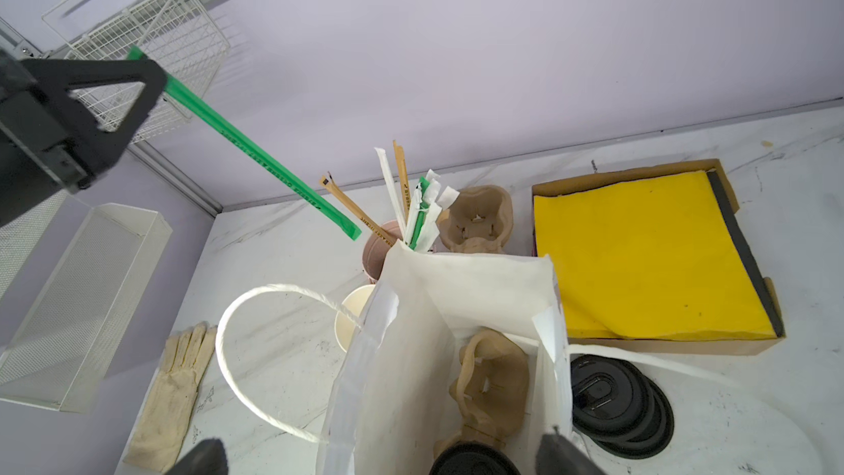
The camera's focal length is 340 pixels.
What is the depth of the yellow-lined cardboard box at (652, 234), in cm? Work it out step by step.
Physical span ≈ 21.1 cm
Endpoints: (643, 167), (666, 340)
Span in the image = √((666 - 643)² + (340 - 167)²) = 175 px
Distance from the camera = focal length × physical span / span in the image = 340 × 21.1 / 175 = 41.0 cm
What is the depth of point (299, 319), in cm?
62.4
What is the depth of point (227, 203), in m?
0.91
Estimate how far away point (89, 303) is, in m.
0.63
